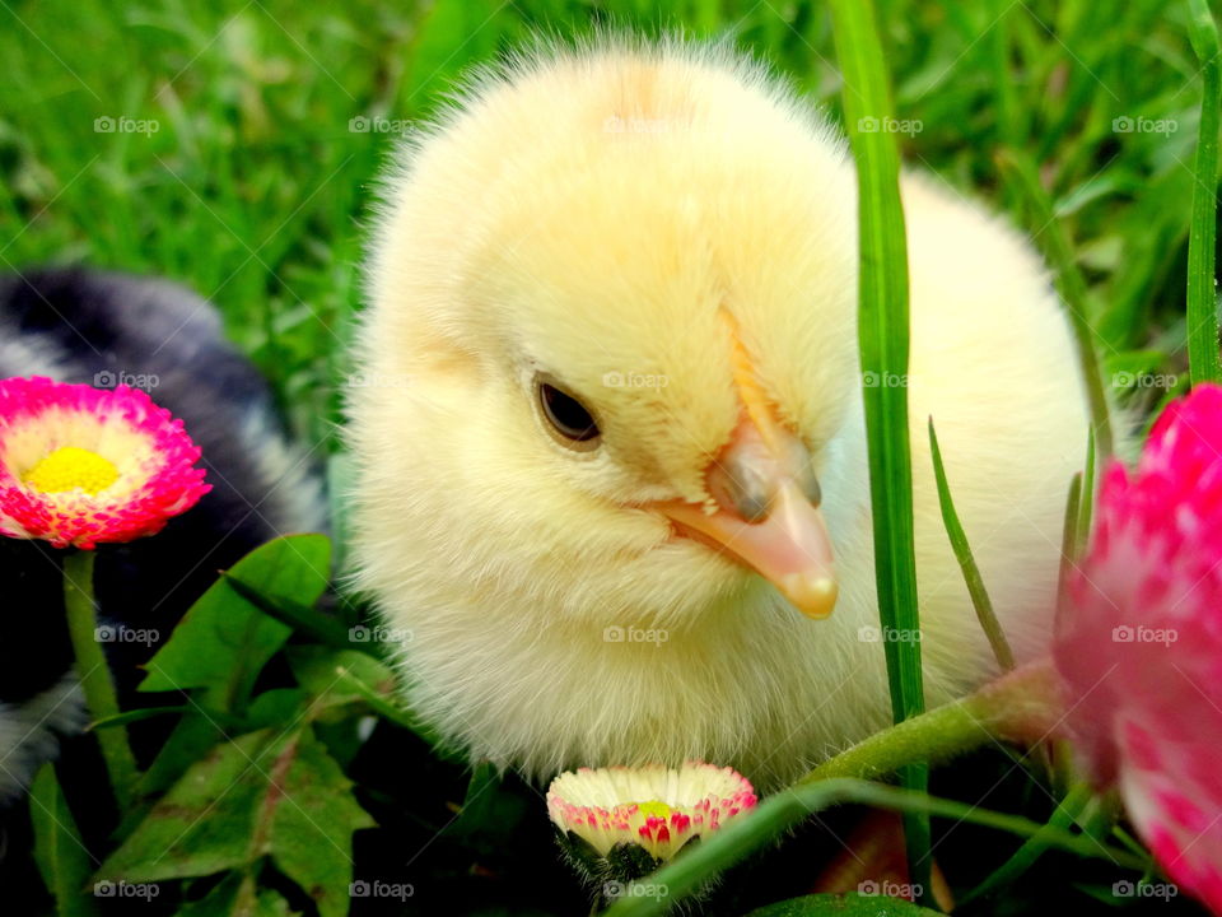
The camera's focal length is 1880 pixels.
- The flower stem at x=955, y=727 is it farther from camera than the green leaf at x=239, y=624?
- No
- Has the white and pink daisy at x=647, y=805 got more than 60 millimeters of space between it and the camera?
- Yes
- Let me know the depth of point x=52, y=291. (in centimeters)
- 17.6 centimeters
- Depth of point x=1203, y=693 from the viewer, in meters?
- 0.107 meters
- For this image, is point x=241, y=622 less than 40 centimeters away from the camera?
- Yes
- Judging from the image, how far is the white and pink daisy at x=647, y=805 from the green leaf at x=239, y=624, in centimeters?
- 4.2 centimeters
